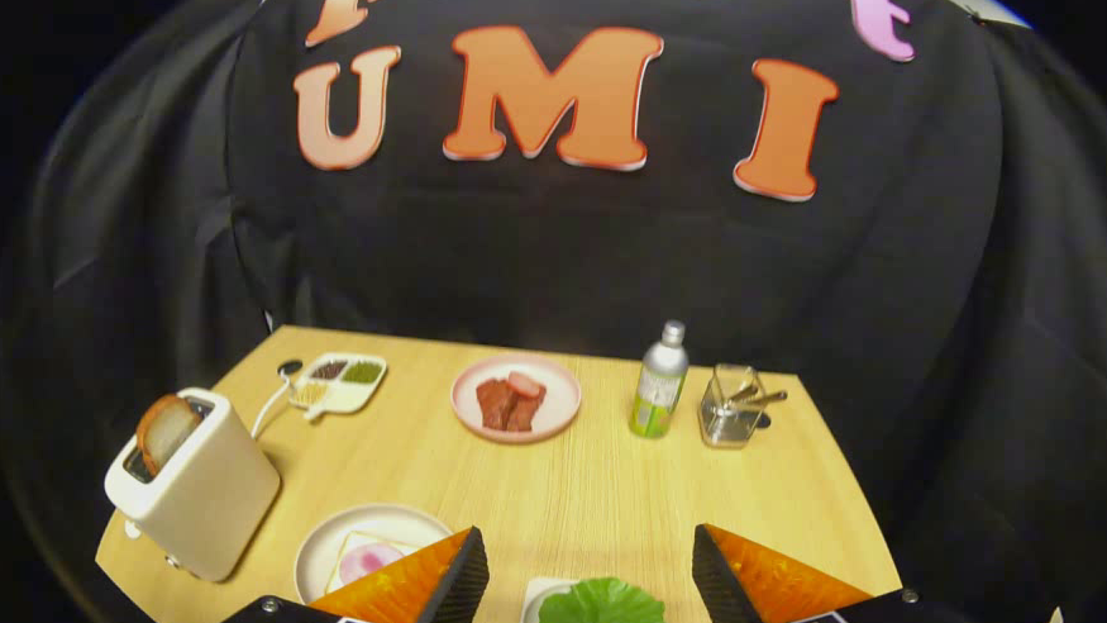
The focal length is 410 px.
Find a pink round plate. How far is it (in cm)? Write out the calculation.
Pixel: (559, 407)
Edge pixels: (451, 398), (580, 398)
Size in the image = 580 − 451 = 129 px
True size ≈ 20.4 cm
Distance = focal length × true size / size in the image = 410 × 20.4 / 129 = 64.8 cm
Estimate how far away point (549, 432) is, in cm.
56.5
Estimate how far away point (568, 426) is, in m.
0.606
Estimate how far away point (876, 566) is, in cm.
37.2
